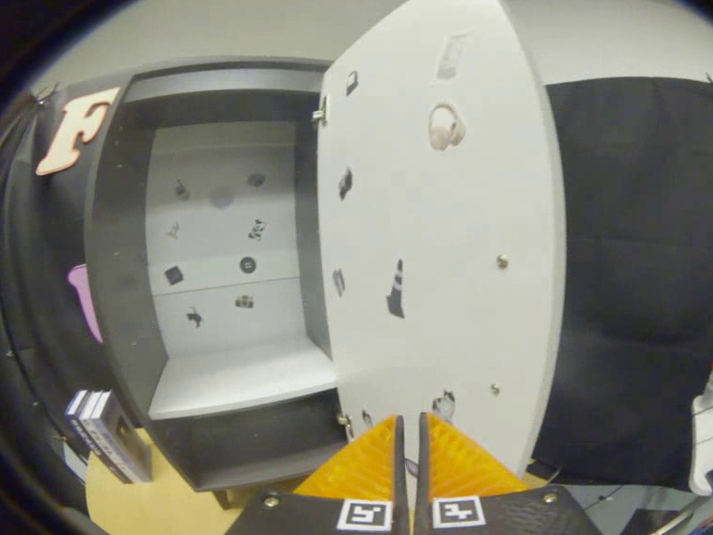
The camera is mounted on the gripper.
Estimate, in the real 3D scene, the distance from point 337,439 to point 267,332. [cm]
roughly 31.7 cm
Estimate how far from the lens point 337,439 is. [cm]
roughly 53.0 cm
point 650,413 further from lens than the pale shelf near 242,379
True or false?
true
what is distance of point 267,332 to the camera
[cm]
roughly 69.3 cm
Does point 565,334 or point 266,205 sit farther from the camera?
point 565,334
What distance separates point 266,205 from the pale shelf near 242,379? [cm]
roughly 43.0 cm
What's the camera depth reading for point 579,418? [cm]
roughly 83.5 cm
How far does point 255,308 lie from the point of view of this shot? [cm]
roughly 68.3 cm
